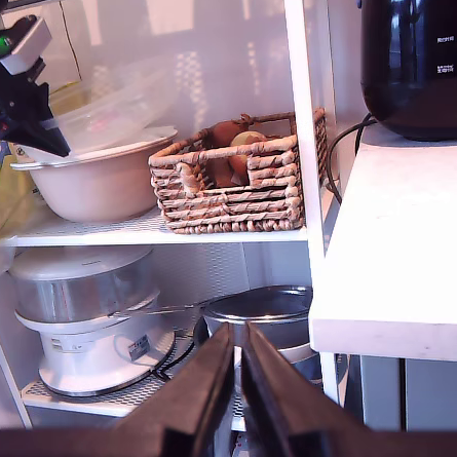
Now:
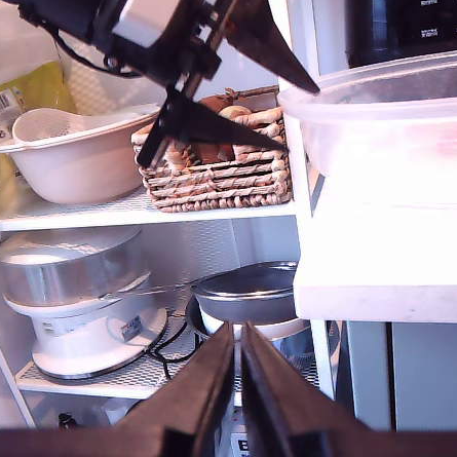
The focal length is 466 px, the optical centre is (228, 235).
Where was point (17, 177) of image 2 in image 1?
[35, 193]
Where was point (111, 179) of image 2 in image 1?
[126, 199]
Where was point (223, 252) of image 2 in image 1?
[233, 273]
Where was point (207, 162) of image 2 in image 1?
[222, 186]
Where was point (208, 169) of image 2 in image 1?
[223, 193]
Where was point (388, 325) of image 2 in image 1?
[402, 361]
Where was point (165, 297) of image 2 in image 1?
[174, 317]
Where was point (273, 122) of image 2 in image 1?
[288, 150]
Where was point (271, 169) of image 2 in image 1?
[285, 195]
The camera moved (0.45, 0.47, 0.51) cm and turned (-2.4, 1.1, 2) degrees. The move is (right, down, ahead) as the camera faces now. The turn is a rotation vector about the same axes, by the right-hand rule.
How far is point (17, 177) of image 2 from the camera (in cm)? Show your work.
In image 1: (35, 193)
Lens distortion: small
Corrected for the turn = (35, 193) rotated by (2.4, -1.1, -2) degrees = (22, 180)
Shift in x = 22 − 17 = 5 px, too small to triangulate
Estimated depth ≈ 83.2 cm
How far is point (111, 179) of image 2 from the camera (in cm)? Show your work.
In image 1: (126, 199)
Lens distortion: small
Corrected for the turn = (126, 199) rotated by (2.4, -1.1, -2) degrees = (115, 183)
Shift in x = 115 − 111 = 4 px, too small to triangulate
Estimated depth ≈ 70.1 cm
